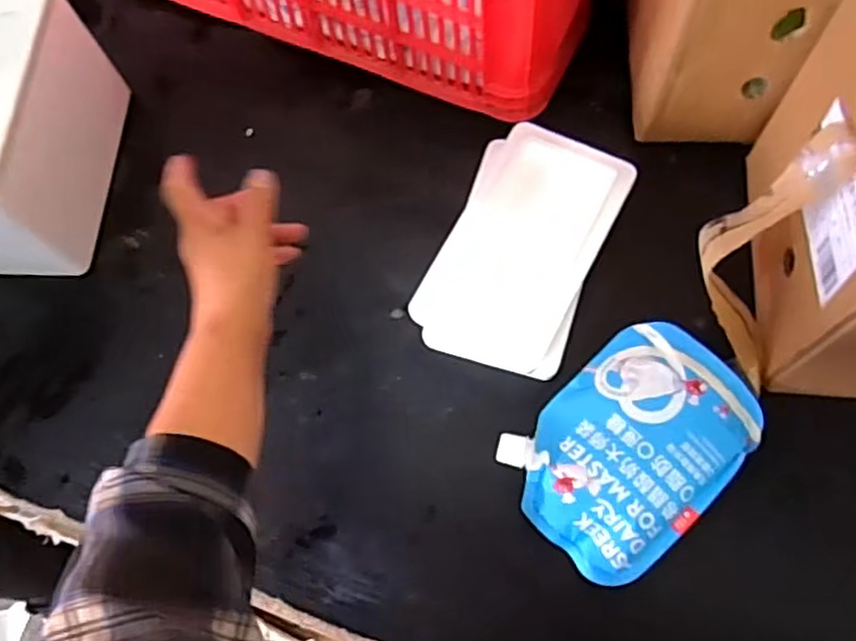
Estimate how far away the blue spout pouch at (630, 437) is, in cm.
56.6
